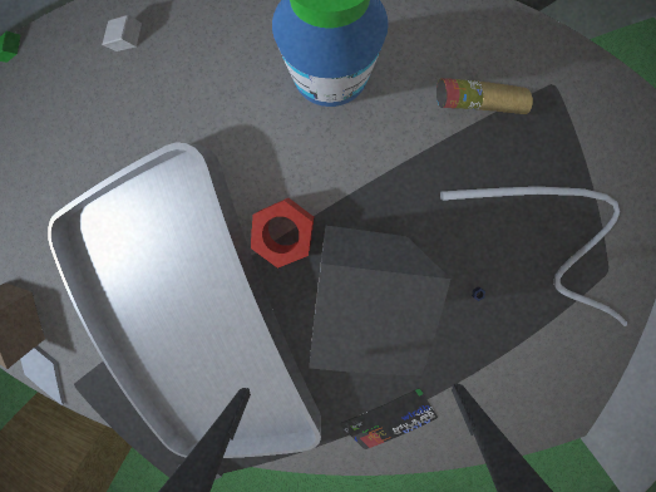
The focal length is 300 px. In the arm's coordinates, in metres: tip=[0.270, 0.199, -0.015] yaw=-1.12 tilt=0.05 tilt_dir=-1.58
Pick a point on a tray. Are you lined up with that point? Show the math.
Tray: pixel (182, 305)
Going straight down, the gripper lands at: (347, 356)
Gap right in the picture ~ -0.130 m
Gap up in the picture ~ -0.012 m (measured in the arm's xy plane; from this camera angle, the point appears above the landing spot)
Picture right, in the arm's axes = (cos(yaw), sin(yaw)) = (cos(-1.12), sin(-1.12)) = (0.436, -0.900)
Picture up, in the arm's axes = (-sin(yaw), cos(yaw)) = (0.900, 0.436)
Move = gap right * picture right + gap up * picture up = -0.130 * (0.436, -0.900) + (-0.012) * (0.900, 0.436) = (-0.067, 0.112) m
Goal = tip + move = (0.270, 0.199) + (-0.067, 0.112) = (0.203, 0.311) m
Distance to move = sqrt((-0.067)**2 + 0.112**2) = 0.131 m
Lined up (within 0.02 m)? 0.131 >= 0.02, so no
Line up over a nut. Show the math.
Nut: pixel (274, 247)
Going straight down, the gripper lands at: (347, 356)
Gap right in the picture ~ -0.045 m
Gap up in the picture ~ 0.036 m
Picture right, in the arm's axes = (cos(yaw), sin(yaw)) = (cos(-1.12), sin(-1.12)) = (0.436, -0.900)
Picture up, in the arm's axes = (-sin(yaw), cos(yaw)) = (0.900, 0.436)
Move = gap right * picture right + gap up * picture up = -0.045 * (0.436, -0.900) + 0.036 * (0.900, 0.436) = (0.013, 0.056) m
Goal = tip + move = (0.270, 0.199) + (0.013, 0.056) = (0.283, 0.255) m
Distance to move = sqrt(0.013**2 + 0.056**2) = 0.057 m
Lined up already (within 0.02 m)? 0.057 >= 0.02, so no
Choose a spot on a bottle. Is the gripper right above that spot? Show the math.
Bottle: pixel (330, 26)
Going straight down, the gripper lands at: (347, 356)
Gap right in the picture ~ -0.003 m
Gap up in the picture ~ 0.141 m
Picture right, in the arm's axes = (cos(yaw), sin(yaw)) = (cos(-1.12), sin(-1.12)) = (0.436, -0.900)
Picture up, in the arm's axes = (-sin(yaw), cos(yaw)) = (0.900, 0.436)
Move = gap right * picture right + gap up * picture up = -0.003 * (0.436, -0.900) + 0.141 * (0.900, 0.436) = (0.126, 0.064) m
Goal = tip + move = (0.270, 0.199) + (0.126, 0.064) = (0.396, 0.263) m
Distance to move = sqrt(0.126**2 + 0.064**2) = 0.141 m
Lined up (within 0.02 m)? 0.141 >= 0.02, so no
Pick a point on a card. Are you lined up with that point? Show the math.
Card: pixel (390, 419)
Going straight down, the gripper lands at: (347, 356)
Gap right in the picture ~ 0.043 m
Gap up in the picture ~ -0.144 m
Picture right, in the arm's axes = (cos(yaw), sin(yaw)) = (cos(-1.12), sin(-1.12)) = (0.436, -0.900)
Picture up, in the arm's axes = (-sin(yaw), cos(yaw)) = (0.900, 0.436)
Move = gap right * picture right + gap up * picture up = 0.043 * (0.436, -0.900) + (-0.144) * (0.900, 0.436) = (-0.111, -0.101) m
Goal = tip + move = (0.270, 0.199) + (-0.111, -0.101) = (0.159, 0.098) m
Distance to move = sqrt((-0.111)**2 + (-0.101)**2) = 0.150 m
Lined up (within 0.02 m)? 0.150 >= 0.02, so no
